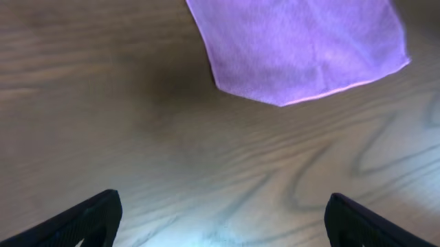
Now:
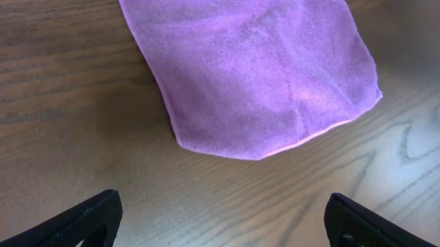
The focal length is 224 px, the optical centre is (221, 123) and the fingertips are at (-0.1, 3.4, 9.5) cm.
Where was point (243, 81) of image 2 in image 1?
[272, 41]
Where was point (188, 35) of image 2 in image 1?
[229, 1]
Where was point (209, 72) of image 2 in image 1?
[244, 32]
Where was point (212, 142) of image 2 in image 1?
[243, 85]
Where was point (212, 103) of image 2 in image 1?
[245, 56]
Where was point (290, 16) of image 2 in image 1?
out of view
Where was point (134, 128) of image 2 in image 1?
[183, 72]
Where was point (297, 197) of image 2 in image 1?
[314, 142]
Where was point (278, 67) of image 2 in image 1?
[304, 30]
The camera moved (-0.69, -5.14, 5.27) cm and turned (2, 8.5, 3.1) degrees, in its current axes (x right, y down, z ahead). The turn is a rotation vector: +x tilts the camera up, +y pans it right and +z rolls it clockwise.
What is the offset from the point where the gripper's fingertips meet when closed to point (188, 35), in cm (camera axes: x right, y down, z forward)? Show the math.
Same point in image 1: (229, 1)
Lens distortion: small
With the camera's turn undone = (229, 1) rotated by (-2, -8.5, -3.1) degrees = (189, 11)
Disparity in y = 11 - 35 = -24 px
Pixels from centre = 11 - 123 = -112 px
Depth = (focal length * move down - pixels from centre * move ahead) / disparity = (224 * (-5.14) - (-112) * 5.27) / (-24) = (-1151.36 - (-590.24)) / (-24) = -561.12 / (-24) = 23.4 cm
Right of the camera ~ -3.4 cm
Down from the camera ~ -9.3 cm
From the fingertips = (right, down, depth) - fingertips = (-3.4, -9.3, 23.4) - (-0.1, 3.4, 9.5) = (-3.3, -12.7, 13.9) cm
Would closing now pinch that exact spot? no
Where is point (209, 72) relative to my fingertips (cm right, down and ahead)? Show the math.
Same point in image 1: (244, 32)
Lens distortion: small
With the camera's turn undone = (244, 32) rotated by (-2, -8.5, -3.1) degrees = (206, 41)
Disparity in y = 41 - 72 = -31 px
Pixels from centre = 41 - 123 = -82 px
Depth = (focal length * move down - pixels from centre * move ahead) / disparity = (224 * (-5.14) - (-82) * 5.27) / (-31) = (-1151.36 - (-432.14)) / (-31) = -719.22 / (-31) = 23.2 cm
Right of the camera = (x - centre x) * depth / focal length = (209 - 221) * 23.2 / 224 = -1.2 cm
Down from the camera = (y - centre y) * depth / focal length = (72 - 123) * 23.2 / 224 = -5.3 cm
From the fingertips = (right, down, depth) - fingertips = (-1.2, -5.3, 23.2) - (-0.1, 3.4, 9.5) = (-1.1, -8.7, 13.7) cm
Would closing now pinch that exact spot? no
